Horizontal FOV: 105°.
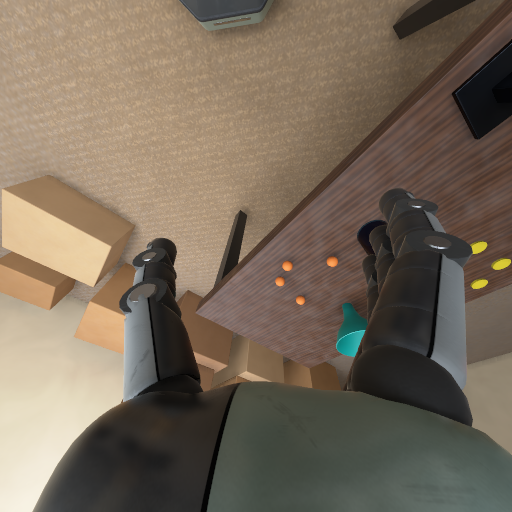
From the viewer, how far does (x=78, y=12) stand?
0.816 metres

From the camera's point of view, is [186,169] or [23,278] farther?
[23,278]

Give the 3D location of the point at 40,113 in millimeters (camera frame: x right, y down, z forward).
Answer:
(-1140, -754, 1036)

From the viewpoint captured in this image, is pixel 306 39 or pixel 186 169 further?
pixel 186 169

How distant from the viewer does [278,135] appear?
1043 millimetres

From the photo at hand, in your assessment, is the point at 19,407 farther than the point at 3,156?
Yes

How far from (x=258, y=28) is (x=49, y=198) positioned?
1.389 metres

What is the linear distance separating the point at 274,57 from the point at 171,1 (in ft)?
1.482

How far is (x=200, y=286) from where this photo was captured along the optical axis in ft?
5.805

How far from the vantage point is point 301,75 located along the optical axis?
89.8cm

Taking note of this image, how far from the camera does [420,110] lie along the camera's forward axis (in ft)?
1.080

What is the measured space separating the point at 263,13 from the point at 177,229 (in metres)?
1.157

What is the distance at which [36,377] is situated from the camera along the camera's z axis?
1.496 m

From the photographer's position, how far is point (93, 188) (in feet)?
4.161

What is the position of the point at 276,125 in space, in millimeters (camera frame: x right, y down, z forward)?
(106, -677, 1017)

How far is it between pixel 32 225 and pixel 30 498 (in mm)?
1663

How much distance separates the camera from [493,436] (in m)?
1.962

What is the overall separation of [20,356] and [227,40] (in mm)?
2489

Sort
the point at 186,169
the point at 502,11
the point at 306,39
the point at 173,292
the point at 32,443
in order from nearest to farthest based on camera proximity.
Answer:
the point at 173,292 → the point at 502,11 → the point at 306,39 → the point at 186,169 → the point at 32,443

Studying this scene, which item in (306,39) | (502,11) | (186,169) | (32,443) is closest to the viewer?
(502,11)

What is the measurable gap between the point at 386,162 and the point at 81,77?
140.0 centimetres

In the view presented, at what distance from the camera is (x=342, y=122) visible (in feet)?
3.265

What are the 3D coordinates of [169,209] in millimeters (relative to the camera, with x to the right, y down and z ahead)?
(-588, -316, 1331)
